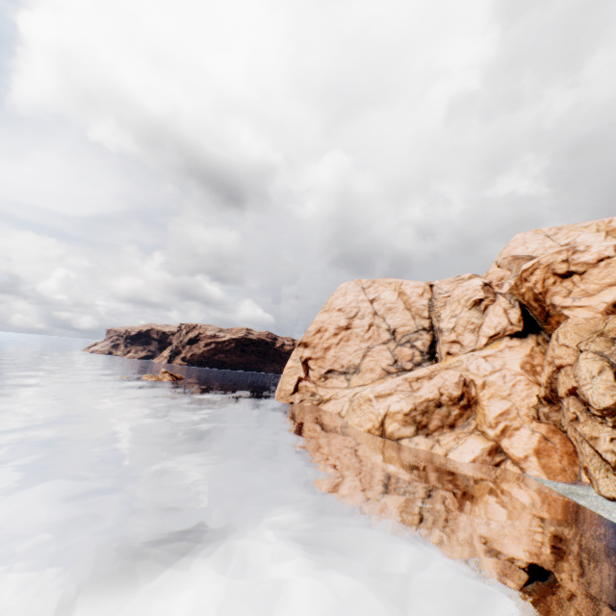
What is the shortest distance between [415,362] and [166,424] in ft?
141

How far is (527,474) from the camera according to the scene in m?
27.2

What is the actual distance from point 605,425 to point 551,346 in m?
10.1

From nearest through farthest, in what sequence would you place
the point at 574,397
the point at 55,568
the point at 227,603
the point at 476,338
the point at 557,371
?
the point at 227,603
the point at 55,568
the point at 574,397
the point at 557,371
the point at 476,338

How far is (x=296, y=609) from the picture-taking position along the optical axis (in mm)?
10648

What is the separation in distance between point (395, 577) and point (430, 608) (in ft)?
5.62

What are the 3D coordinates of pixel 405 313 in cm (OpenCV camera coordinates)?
(1997, 108, 6297)

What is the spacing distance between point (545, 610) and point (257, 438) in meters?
23.3

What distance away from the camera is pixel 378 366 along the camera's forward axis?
58719mm

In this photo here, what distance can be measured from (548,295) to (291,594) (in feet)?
145

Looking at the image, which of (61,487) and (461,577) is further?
(61,487)

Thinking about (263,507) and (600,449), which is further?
(600,449)

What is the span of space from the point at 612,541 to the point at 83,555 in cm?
2655

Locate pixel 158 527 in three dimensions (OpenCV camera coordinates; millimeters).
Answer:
(-7016, 10309, 14438)

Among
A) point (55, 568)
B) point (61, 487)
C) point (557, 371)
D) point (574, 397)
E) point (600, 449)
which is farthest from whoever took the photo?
point (557, 371)

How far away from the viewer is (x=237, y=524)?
50.2 feet

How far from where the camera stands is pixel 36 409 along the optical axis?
32.9 meters

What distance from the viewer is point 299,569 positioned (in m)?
12.6

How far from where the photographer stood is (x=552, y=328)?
1578 inches

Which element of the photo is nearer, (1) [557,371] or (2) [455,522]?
(2) [455,522]

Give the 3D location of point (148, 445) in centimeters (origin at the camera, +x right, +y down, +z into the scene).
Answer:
(-1313, 1131, 2539)

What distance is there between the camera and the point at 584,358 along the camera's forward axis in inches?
952

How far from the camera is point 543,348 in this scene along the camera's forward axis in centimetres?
3916
